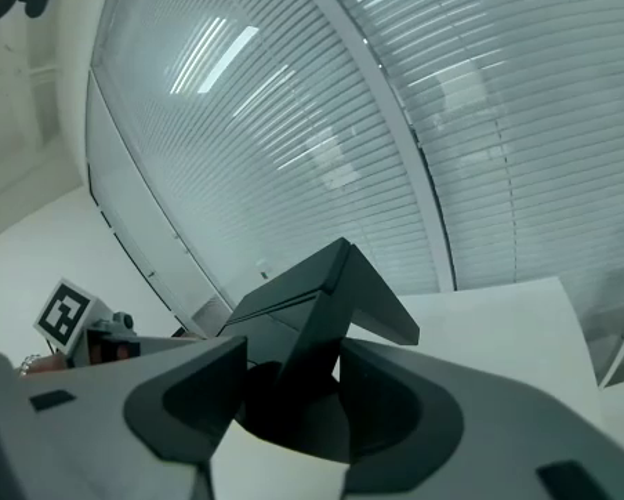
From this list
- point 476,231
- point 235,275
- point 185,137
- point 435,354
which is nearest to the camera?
point 435,354

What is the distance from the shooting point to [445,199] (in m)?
0.391

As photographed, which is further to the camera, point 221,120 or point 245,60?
point 221,120

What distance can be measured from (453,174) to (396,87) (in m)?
0.197

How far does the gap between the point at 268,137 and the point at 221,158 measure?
202mm

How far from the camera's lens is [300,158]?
485mm

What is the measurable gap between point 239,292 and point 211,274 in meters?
0.199

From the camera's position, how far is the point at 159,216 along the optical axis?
3.307 ft

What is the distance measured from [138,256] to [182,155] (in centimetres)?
187.8

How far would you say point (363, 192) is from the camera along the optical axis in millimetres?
468

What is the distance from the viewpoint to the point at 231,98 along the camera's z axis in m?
0.457

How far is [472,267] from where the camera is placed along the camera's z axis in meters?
0.433

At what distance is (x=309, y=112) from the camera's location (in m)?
0.411

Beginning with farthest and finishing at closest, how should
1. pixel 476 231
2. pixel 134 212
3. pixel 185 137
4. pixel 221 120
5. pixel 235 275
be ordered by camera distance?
1. pixel 134 212
2. pixel 235 275
3. pixel 185 137
4. pixel 221 120
5. pixel 476 231

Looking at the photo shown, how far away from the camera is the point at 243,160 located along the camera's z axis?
22.03 inches

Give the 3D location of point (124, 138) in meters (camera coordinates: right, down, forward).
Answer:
(-0.988, -0.590, 0.777)

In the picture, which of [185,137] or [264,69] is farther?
[185,137]

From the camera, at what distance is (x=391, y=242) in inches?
20.01

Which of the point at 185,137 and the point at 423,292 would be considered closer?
the point at 423,292

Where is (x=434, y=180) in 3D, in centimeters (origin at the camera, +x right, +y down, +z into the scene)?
(24.9, -13.8, 38.1)

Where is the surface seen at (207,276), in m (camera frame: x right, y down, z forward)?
(-0.586, 0.156, 1.090)

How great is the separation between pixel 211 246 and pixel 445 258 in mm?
899

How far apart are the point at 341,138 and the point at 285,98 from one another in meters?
0.164
